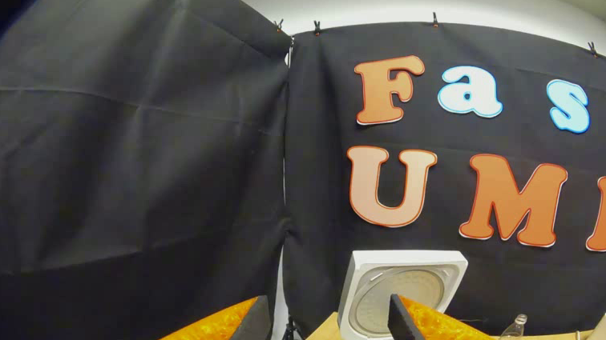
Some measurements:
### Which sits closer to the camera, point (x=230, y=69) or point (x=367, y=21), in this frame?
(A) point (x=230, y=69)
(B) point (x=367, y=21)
(A) point (x=230, y=69)

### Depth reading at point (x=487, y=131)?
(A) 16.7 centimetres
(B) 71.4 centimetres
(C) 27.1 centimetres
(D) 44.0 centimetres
(B) 71.4 centimetres

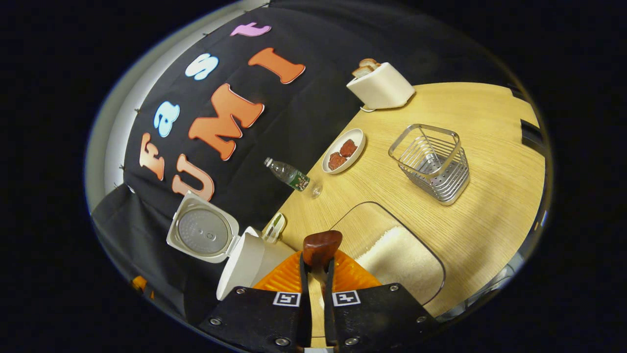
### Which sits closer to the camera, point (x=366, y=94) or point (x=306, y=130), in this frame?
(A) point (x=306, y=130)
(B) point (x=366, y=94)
(B) point (x=366, y=94)

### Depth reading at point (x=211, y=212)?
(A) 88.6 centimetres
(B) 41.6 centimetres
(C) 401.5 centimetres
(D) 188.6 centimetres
(B) 41.6 centimetres

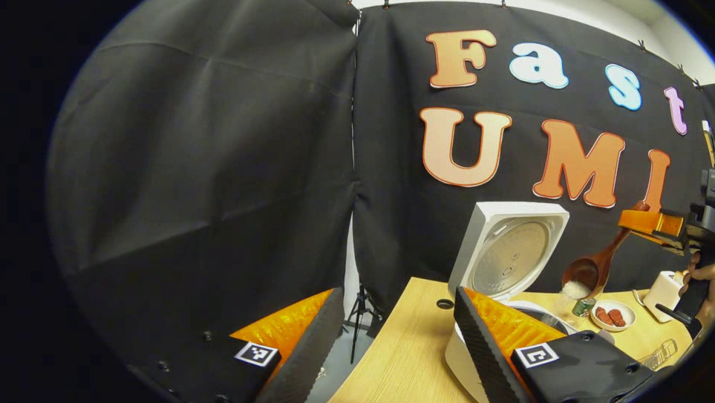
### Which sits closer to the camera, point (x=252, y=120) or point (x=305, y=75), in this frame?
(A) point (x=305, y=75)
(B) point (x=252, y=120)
(B) point (x=252, y=120)

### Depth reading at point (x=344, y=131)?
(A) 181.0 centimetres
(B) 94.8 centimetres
(B) 94.8 centimetres

